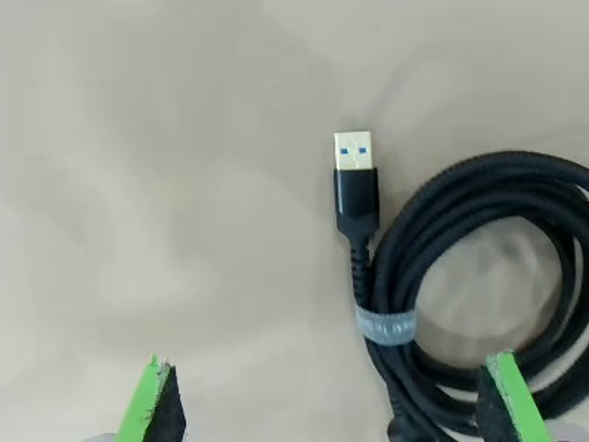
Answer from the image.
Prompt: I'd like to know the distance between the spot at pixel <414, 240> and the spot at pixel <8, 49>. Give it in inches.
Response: Taking depth into account, the spot at pixel <414, 240> and the spot at pixel <8, 49> are 6.2 in apart.

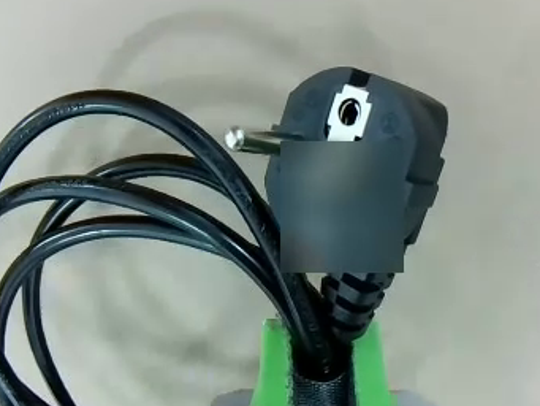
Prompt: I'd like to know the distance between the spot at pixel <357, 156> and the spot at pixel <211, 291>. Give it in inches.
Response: Taking depth into account, the spot at pixel <357, 156> and the spot at pixel <211, 291> are 4.1 in apart.

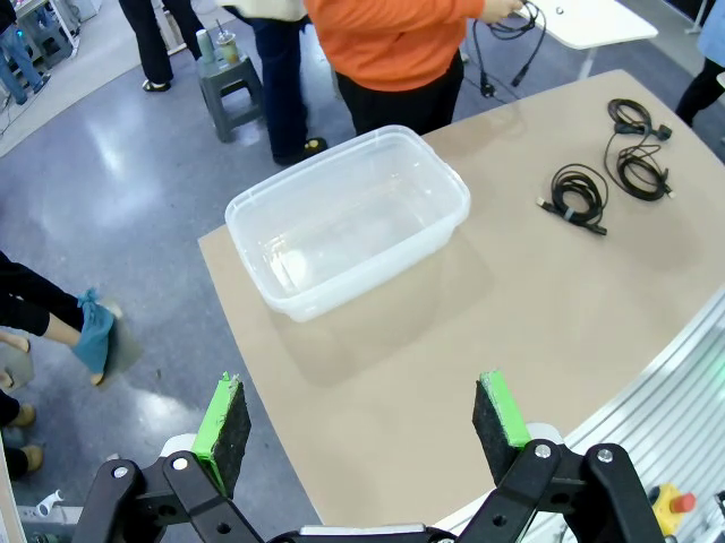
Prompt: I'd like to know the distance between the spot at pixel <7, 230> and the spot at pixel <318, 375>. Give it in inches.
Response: Taking depth into account, the spot at pixel <7, 230> and the spot at pixel <318, 375> are 105.6 in apart.

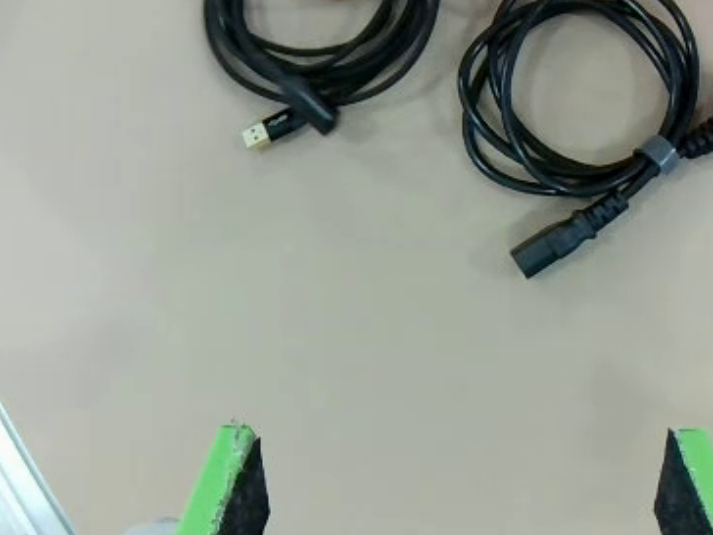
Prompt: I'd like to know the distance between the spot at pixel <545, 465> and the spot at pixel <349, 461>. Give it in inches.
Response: Taking depth into account, the spot at pixel <545, 465> and the spot at pixel <349, 461> are 4.0 in apart.

